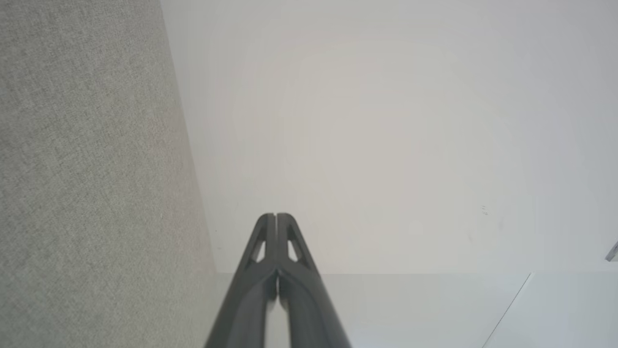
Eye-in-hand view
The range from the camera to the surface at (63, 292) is 155 millimetres.
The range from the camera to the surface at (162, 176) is 282 millimetres.
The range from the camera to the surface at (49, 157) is 149 millimetres.
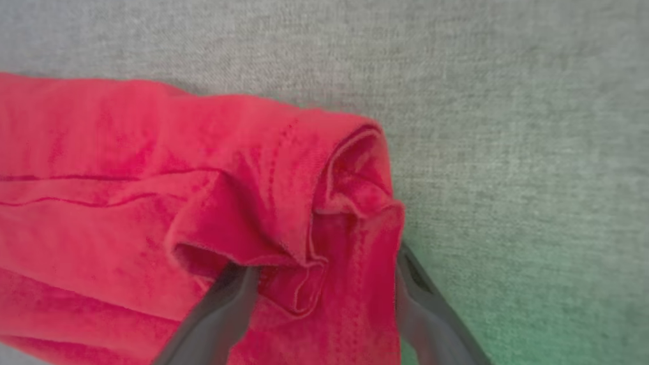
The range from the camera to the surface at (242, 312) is 80 millimetres.
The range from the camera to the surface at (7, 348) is 154 millimetres.
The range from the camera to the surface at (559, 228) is 81 millimetres.
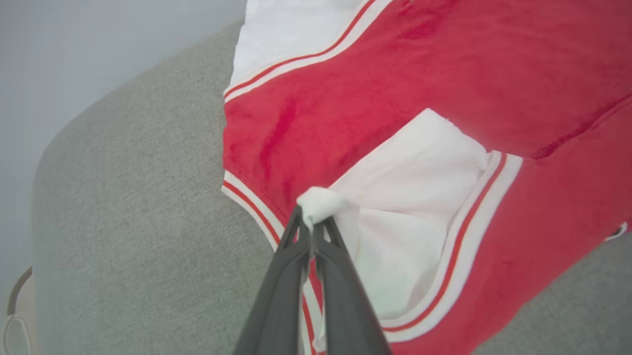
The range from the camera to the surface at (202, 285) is 172 millimetres.
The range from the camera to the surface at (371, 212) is 149 millimetres.
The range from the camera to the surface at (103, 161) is 242 millimetres.
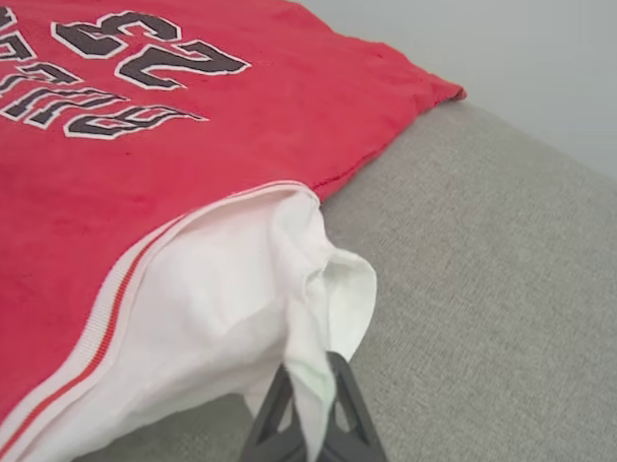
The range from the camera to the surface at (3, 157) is 215 millimetres.
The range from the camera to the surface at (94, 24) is 332 millimetres.
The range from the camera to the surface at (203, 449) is 176 millimetres.
